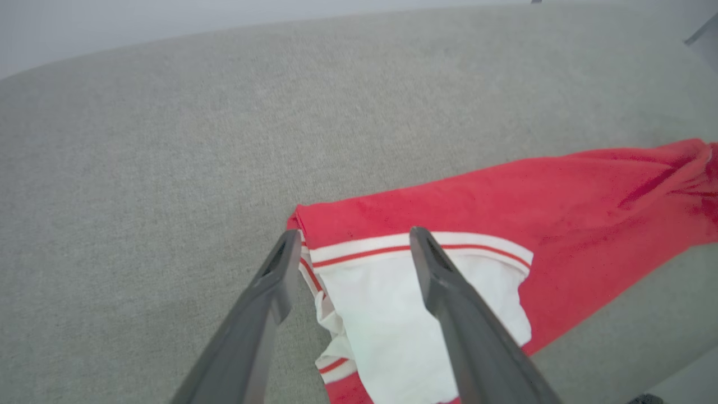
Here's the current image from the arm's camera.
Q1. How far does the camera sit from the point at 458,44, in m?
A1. Depth: 0.343 m.

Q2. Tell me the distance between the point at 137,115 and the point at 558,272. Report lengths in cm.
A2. Just about 41.0 cm.

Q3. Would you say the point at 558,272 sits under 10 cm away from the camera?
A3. nope

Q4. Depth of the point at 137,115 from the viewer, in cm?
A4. I'd say 26.2 cm.

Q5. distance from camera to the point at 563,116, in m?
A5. Around 0.298 m.

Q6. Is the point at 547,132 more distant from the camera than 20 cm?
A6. yep

